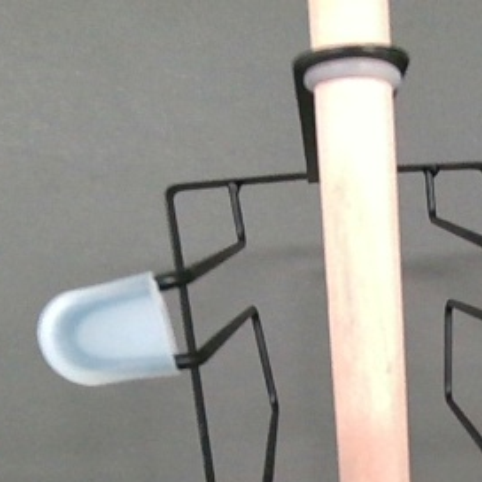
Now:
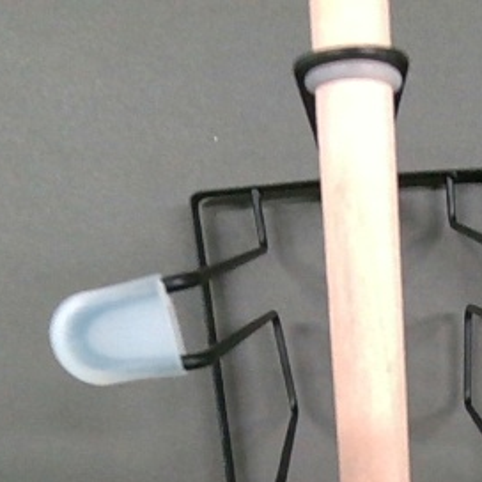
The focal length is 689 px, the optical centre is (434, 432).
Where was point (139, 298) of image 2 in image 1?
moved
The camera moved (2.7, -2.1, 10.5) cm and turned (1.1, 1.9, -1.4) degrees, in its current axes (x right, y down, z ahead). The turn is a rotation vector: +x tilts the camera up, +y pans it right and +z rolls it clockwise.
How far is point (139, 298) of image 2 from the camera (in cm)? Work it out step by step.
Match in image 1: it moved, so can't triangulate
Depth by eye ≈ 13.8 cm
